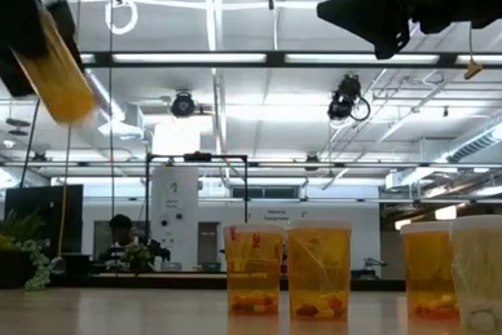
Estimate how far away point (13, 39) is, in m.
0.191
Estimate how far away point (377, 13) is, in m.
0.371
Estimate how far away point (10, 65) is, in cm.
22.6
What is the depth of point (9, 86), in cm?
29.3
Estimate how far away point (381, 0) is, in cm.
37.2
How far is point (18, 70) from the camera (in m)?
0.224
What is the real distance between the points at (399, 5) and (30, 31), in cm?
32.2
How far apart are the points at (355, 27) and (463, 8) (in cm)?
8.3
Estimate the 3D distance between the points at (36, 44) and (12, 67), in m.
0.043
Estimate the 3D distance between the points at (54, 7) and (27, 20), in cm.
6.5
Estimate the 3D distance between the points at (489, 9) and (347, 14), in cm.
10.9
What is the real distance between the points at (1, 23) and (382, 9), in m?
0.316
